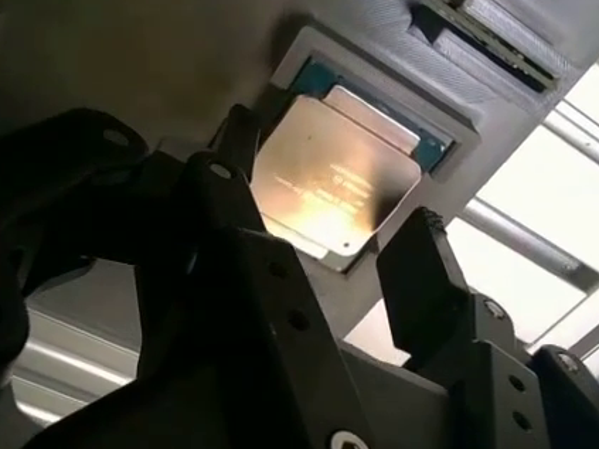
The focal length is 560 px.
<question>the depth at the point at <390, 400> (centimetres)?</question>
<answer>8 cm</answer>
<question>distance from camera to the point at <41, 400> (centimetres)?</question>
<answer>24 cm</answer>
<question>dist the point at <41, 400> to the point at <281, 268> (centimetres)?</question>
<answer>19 cm</answer>
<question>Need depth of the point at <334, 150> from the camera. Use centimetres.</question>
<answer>15 cm</answer>
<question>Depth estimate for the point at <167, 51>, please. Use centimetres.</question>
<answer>15 cm</answer>
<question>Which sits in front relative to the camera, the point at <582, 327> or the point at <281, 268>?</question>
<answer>the point at <281, 268></answer>
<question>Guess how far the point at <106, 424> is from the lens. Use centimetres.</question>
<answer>6 cm</answer>
